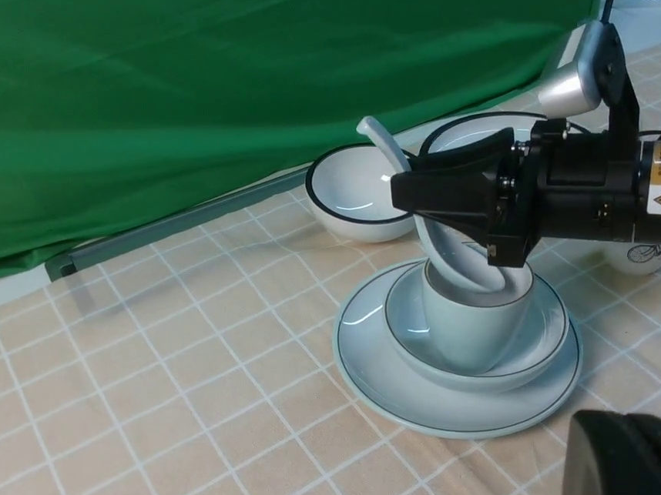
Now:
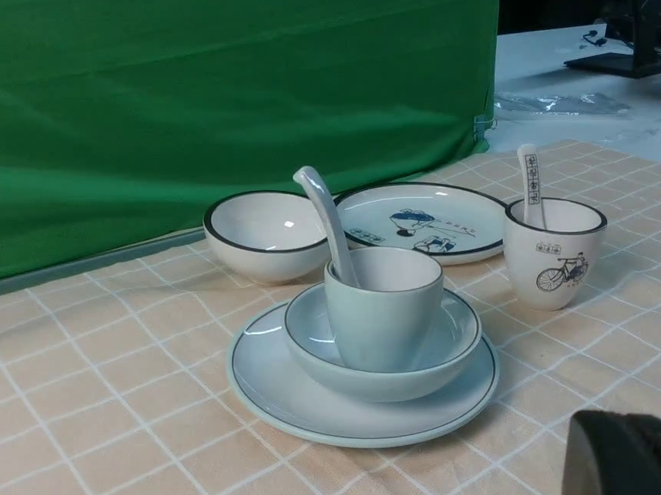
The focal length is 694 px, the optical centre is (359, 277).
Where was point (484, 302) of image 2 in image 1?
[573, 265]
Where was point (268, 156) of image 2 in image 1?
[361, 92]
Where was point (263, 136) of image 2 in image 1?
[358, 72]
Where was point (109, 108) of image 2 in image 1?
[212, 65]
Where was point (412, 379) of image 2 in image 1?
[501, 383]
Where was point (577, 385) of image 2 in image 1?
[656, 367]
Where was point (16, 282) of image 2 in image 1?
[140, 235]
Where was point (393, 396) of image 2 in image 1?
[482, 391]
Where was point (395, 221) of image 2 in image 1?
hidden
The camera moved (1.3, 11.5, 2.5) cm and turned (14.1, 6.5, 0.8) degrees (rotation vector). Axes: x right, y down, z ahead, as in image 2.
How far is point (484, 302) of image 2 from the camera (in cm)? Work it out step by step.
Match in image 1: (573, 265)
Lens distortion: small
Corrected for the turn = (573, 265) rotated by (-14.1, -6.5, -0.8) degrees = (494, 434)
Disparity in y = 434 - 302 = 132 px
Pixels from centre = 434 - 277 = 157 px
Depth = (focal length · move down - pixels from centre · move ahead) / disparity = (694 · 11.5 - 157 · 2.5) / 132 = (7981 - 392.5) / 132 = 7588.5 / 132 = 57.5 cm
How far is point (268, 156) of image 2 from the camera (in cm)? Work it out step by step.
Match in image 1: (361, 92)
Lens distortion: small
Corrected for the turn = (361, 92) rotated by (-14.1, -6.5, -0.8) degrees = (281, 267)
Disparity in y = 267 - 156 = 111 px
Pixels from centre = 267 - 277 = -10 px
Depth = (focal length · move down - pixels from centre · move ahead) / disparity = (694 · 11.5 - (-10) · 2.5) / 111 = (7981 - (-25)) / 111 = 8006 / 111 = 72.1 cm
